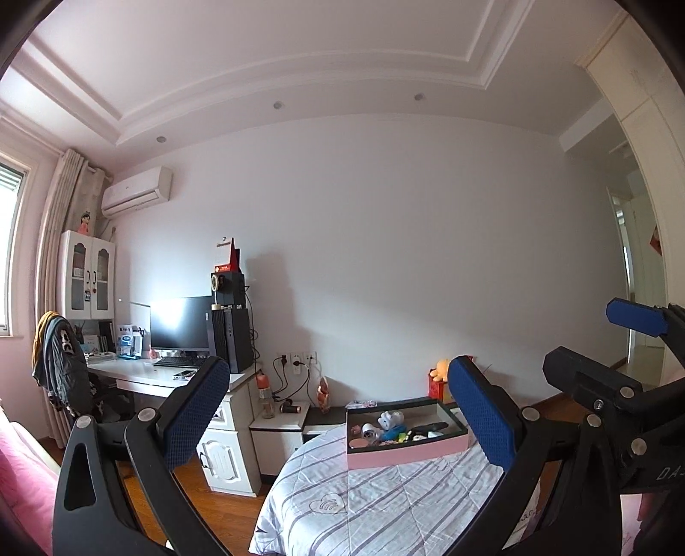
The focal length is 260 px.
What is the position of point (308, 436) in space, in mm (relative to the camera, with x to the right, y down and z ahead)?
(-152, 834, 1241)

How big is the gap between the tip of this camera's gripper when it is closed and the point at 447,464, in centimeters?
52.3

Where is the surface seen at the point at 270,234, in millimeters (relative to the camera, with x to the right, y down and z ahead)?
(-452, -328, 1764)

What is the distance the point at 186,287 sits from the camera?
1.744 metres

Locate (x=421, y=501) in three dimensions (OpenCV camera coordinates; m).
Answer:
(0.150, 0.388, 0.326)

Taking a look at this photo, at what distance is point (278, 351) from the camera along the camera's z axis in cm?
166.6

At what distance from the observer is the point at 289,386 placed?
1.619 m

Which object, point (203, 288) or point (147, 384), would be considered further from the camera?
point (203, 288)

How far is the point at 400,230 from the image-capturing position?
1.742 meters

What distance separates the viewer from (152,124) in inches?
58.00

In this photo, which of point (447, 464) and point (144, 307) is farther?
point (144, 307)

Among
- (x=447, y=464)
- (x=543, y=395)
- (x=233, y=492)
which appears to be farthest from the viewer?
(x=543, y=395)

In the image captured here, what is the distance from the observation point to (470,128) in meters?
1.824

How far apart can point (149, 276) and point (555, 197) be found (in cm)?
365.8

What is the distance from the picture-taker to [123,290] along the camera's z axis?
177.3cm

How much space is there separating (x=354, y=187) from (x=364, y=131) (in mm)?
526

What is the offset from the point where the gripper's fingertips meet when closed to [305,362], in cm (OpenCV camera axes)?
(-20.0, 49.0, 152.2)

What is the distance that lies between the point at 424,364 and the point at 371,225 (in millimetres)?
1000

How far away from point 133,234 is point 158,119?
103.5cm

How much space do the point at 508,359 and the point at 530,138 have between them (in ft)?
6.979

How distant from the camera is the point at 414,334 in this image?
165.2 centimetres

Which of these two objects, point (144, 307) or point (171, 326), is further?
point (144, 307)

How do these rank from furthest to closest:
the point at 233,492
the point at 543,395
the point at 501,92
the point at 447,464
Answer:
the point at 543,395 → the point at 501,92 → the point at 233,492 → the point at 447,464

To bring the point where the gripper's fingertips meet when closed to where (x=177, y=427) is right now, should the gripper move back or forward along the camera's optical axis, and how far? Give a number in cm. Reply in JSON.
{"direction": "back", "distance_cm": 6.5}

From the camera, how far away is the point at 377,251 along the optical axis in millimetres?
1728

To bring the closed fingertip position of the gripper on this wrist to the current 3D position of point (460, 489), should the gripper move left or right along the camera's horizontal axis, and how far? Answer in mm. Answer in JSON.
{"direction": "right", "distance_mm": 229}

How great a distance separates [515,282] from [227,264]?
2019 millimetres
